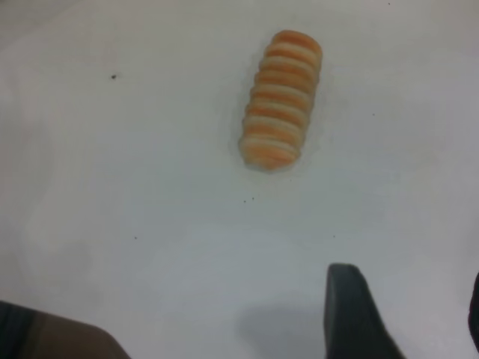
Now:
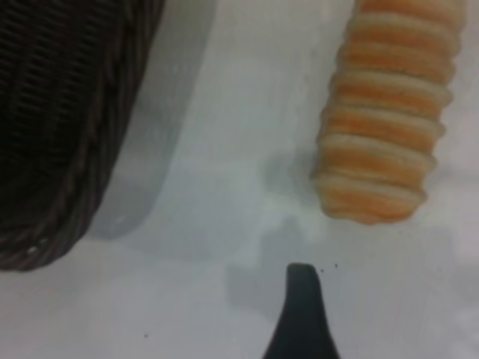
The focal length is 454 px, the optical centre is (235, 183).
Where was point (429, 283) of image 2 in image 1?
[306, 209]
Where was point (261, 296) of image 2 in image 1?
[208, 215]
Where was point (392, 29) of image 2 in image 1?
[280, 64]
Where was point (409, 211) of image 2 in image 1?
[289, 159]
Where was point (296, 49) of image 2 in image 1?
[232, 79]
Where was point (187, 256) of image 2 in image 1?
[163, 191]
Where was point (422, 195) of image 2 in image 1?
[296, 150]
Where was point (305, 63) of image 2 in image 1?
[238, 86]
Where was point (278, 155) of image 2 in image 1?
[221, 135]
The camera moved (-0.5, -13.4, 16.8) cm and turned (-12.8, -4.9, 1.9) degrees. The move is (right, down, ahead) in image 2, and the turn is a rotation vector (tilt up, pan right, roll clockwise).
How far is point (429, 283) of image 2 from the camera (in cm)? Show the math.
Match in image 1: (306, 209)
Lens distortion: small
With the camera's turn undone = (306, 209) rotated by (12.8, 4.9, -1.9) degrees = (347, 103)
Parallax in y = 103 − 283 = -180 px
Pixels from centre = 103 − 183 = -80 px
Depth = (focal length × move down − pixels from centre × move ahead) / parallax = (454 × (-13.4) − (-80) × 16.8) / (-180) = (-6083.6 − (-1344)) / (-180) = -4739.6 / (-180) = 26.3 cm
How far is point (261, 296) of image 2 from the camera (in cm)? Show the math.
Match in image 1: (208, 215)
Lens distortion: small
With the camera's turn undone = (208, 215) rotated by (12.8, 4.9, -1.9) degrees = (246, 113)
Parallax in y = 113 − 296 = -183 px
Pixels from centre = 113 − 183 = -70 px
Depth = (focal length × move down − pixels from centre × move ahead) / parallax = (454 × (-13.4) − (-70) × 16.8) / (-183) = (-6083.6 − (-1176)) / (-183) = -4907.6 / (-183) = 26.8 cm
